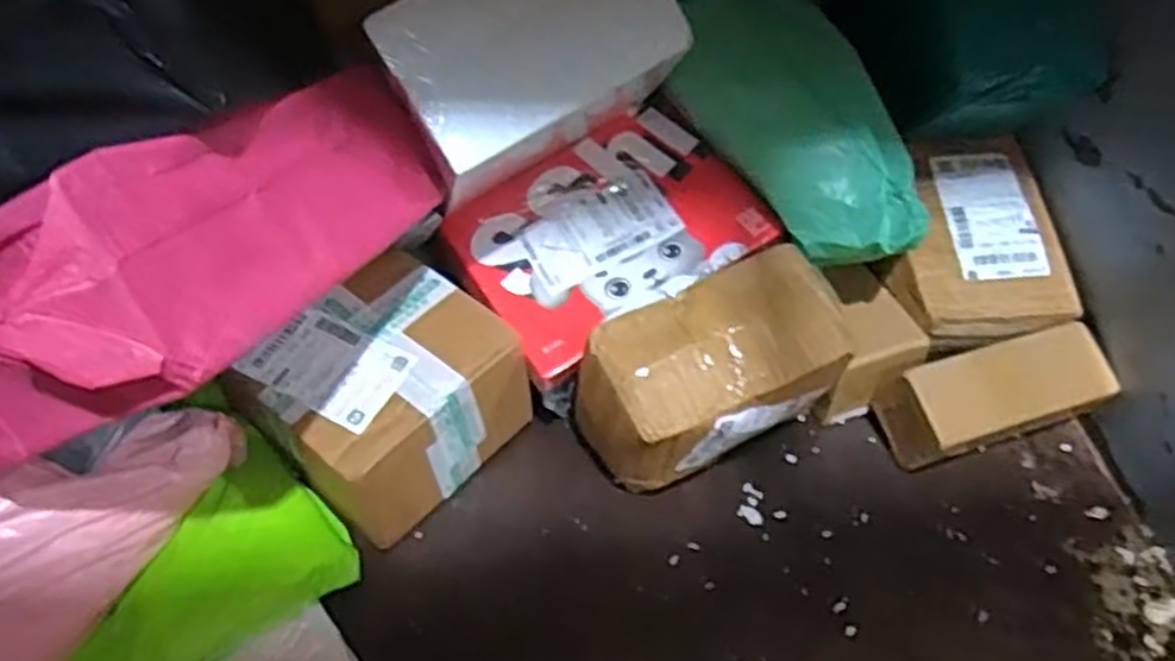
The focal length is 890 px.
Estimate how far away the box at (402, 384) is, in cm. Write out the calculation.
Edges: (306, 480), (486, 308)
Real size: about 20.6 cm
Size in the image = sqrt((486 - 306)^2 + (480 - 308)^2) = 249 px
Distance from the camera = focal length * real size / size in the image = 890 * 20.6 / 249 = 73.6 cm
